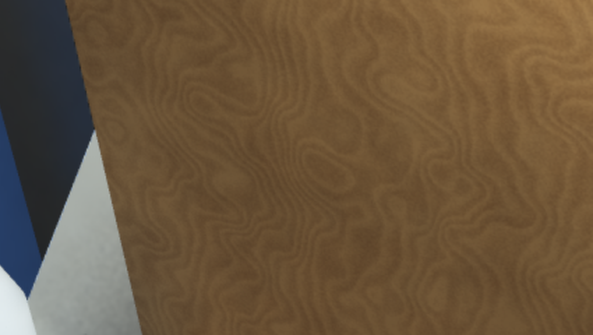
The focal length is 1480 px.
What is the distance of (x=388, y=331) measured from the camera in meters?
0.67

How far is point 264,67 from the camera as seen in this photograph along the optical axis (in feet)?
2.03

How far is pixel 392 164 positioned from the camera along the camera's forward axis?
2.003 ft

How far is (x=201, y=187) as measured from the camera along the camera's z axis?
0.68 metres

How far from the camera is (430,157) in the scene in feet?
1.96

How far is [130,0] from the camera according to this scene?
637 millimetres
